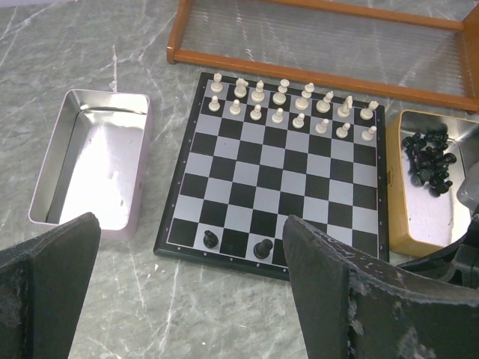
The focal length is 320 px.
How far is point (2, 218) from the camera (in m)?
0.41
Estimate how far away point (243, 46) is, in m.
0.54
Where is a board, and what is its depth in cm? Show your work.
Location: (264, 171)
Opposite edges: (177, 162), (386, 202)
Size in pixels = sqrt((386 - 177)^2 + (202 - 162)^2) = 213 px
True size ≈ 27.9 cm
Distance = focal length * true size / size in pixels = 320 * 27.9 / 213 = 41.9 cm
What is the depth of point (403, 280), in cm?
7.6
